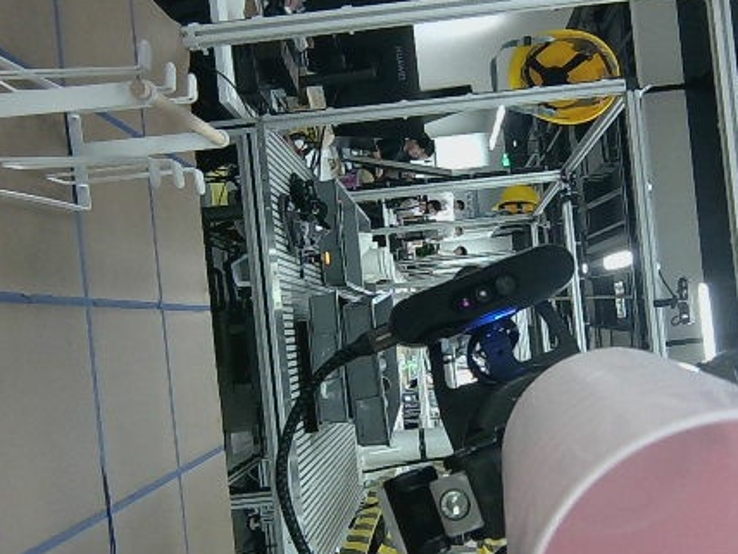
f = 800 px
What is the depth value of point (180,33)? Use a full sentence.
Point (180,33) lies at roughly 1.407m from the camera.

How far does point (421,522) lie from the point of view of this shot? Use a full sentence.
The camera is separated from point (421,522) by 0.263m.

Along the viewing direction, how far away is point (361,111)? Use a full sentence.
The distance between the lens and point (361,111) is 1.898m.

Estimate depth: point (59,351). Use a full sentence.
Seen from the camera, point (59,351) lies at a depth of 0.854m.

